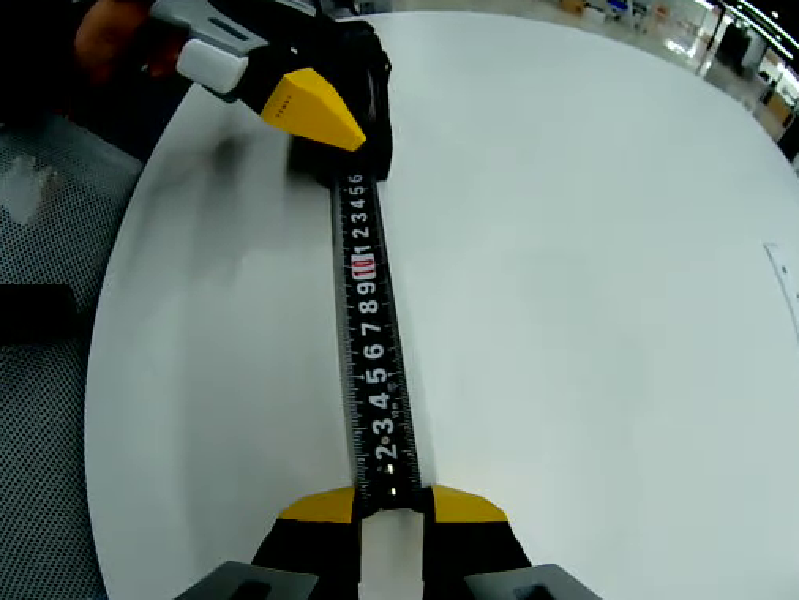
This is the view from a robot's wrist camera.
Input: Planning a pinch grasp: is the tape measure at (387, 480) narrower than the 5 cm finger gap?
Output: Yes.
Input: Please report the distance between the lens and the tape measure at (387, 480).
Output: 4 in.
